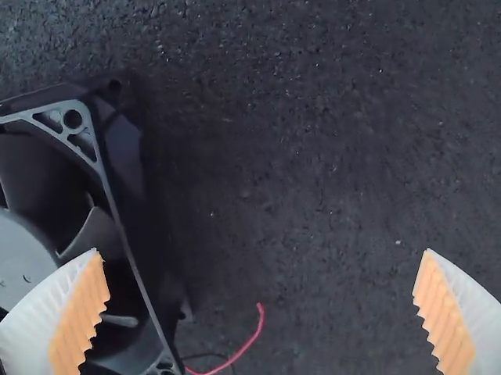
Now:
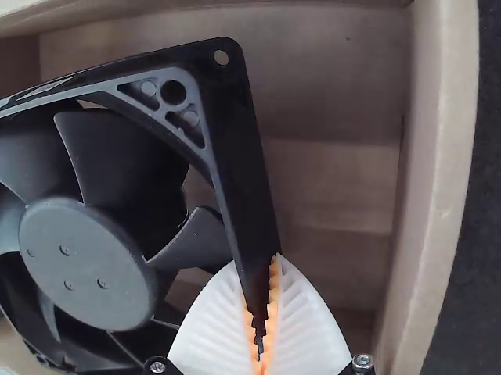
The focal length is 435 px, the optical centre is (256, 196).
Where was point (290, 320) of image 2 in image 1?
out of view
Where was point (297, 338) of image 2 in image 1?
out of view
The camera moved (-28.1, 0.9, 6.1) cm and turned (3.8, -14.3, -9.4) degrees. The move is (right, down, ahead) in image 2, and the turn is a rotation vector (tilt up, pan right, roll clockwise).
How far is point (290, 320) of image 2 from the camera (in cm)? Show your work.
Same point in image 1: out of view, so can't triangulate
Estimated depth ≈ 11.5 cm
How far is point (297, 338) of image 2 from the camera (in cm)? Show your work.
Same point in image 1: out of view, so can't triangulate
Estimated depth ≈ 11.0 cm
